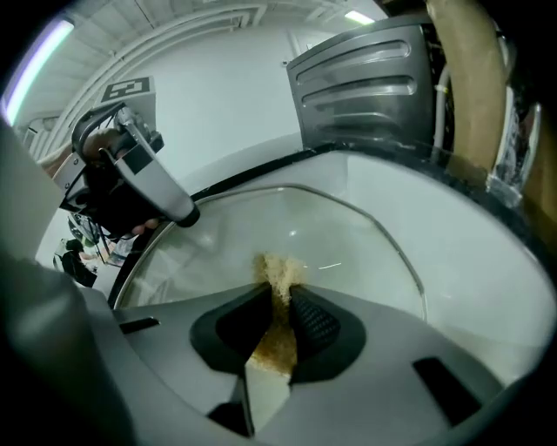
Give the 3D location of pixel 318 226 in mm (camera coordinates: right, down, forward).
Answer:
(58, 7, 191)

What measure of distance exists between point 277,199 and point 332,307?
0.498ft

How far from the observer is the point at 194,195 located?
0.492ft

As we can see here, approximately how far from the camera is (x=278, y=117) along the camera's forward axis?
1.535ft

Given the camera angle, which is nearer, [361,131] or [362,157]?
[362,157]

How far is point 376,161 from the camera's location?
14.7cm

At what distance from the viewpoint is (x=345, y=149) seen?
176mm

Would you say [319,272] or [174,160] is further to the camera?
[174,160]

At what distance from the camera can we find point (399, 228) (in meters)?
0.138

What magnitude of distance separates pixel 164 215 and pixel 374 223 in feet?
0.831

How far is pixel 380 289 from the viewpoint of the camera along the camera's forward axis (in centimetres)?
14.3

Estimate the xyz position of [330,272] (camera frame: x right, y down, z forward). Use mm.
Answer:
(68, 69, 166)

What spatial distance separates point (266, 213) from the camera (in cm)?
18.6

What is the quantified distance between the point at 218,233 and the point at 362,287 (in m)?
0.211

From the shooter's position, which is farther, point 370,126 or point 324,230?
point 370,126

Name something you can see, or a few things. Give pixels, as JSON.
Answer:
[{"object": "glass pot lid", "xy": [357, 234]}]

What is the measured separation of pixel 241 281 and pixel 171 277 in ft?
0.302

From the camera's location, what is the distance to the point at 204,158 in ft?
1.399
